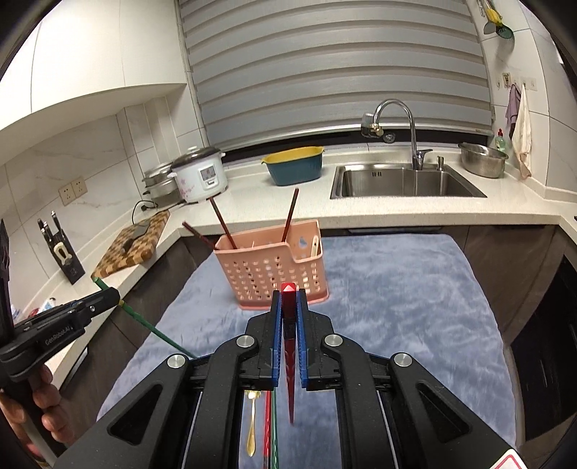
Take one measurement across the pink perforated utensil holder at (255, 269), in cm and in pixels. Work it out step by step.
Physical size ≈ 17.8 cm
Edges: (225, 273), (322, 259)
Apparent size = √((322 - 225)² + (273 - 259)²) = 98 px
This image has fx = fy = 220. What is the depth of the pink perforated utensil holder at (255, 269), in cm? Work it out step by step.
Depth = focal length × physical size / apparent size = 220 × 17.8 / 98 = 40.0 cm
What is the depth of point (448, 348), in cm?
25.1
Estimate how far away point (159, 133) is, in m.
1.078
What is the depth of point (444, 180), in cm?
82.5
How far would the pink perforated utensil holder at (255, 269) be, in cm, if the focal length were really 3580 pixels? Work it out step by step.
Depth = focal length × physical size / apparent size = 3580 × 17.8 / 98 = 650.2 cm
